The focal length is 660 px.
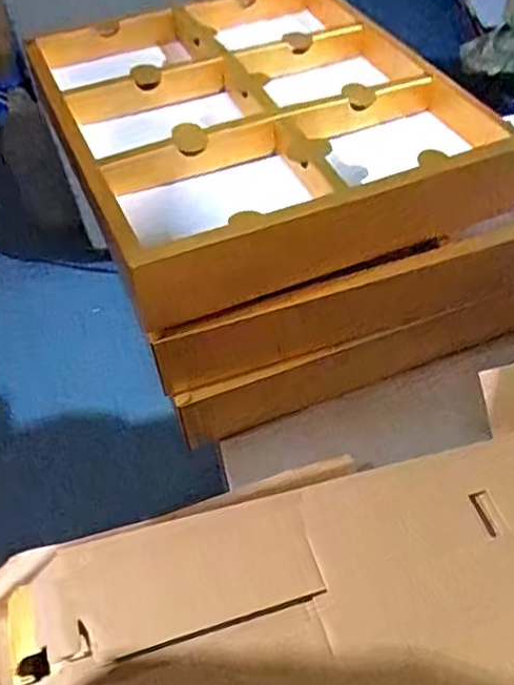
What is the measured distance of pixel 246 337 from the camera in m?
0.617

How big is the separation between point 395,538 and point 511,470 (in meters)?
0.117

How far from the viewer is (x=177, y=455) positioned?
2.260ft

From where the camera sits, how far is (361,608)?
46.5 cm

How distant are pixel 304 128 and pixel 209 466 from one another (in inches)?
14.03

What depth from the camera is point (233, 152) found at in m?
0.657

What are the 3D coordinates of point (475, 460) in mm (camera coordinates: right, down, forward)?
(183, 99, 546)

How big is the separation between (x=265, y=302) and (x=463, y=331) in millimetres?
247

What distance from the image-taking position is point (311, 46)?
2.541 feet

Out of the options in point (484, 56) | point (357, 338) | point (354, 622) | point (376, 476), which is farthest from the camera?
point (484, 56)

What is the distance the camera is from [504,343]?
0.752 m

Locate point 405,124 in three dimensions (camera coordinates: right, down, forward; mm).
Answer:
(165, -242, 744)

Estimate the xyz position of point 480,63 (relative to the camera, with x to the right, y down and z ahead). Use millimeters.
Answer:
(713, -887, 2129)

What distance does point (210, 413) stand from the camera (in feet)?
2.163

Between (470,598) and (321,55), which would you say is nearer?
(470,598)

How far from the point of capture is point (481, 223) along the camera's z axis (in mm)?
640

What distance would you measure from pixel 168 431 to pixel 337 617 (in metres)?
0.273

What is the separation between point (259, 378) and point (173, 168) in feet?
0.714

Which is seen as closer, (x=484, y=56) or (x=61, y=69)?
(x=61, y=69)

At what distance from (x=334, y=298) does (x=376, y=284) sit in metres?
0.044

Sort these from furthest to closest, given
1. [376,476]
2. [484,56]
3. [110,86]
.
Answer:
[484,56] → [110,86] → [376,476]

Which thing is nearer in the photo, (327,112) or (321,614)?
(321,614)

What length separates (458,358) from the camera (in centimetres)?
73.9
